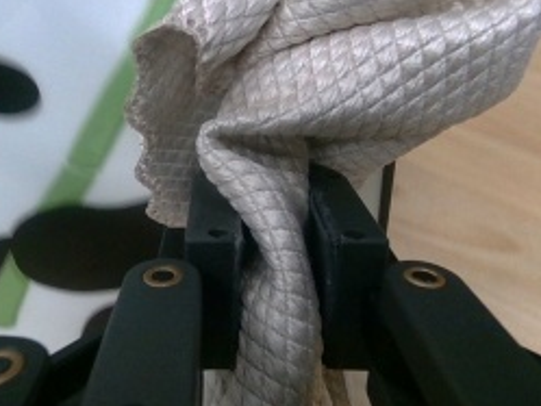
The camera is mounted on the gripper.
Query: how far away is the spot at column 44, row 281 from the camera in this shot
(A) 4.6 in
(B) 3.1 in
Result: A
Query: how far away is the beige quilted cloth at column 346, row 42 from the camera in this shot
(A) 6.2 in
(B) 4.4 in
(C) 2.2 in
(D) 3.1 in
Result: D
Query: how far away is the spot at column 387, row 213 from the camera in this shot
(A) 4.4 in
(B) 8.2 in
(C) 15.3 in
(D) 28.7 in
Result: B
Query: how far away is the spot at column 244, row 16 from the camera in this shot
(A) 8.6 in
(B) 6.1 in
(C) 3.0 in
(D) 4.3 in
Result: C
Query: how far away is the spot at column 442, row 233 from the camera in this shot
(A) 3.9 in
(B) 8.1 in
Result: B
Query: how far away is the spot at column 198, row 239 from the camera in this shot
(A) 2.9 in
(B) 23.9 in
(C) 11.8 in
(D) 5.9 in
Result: A
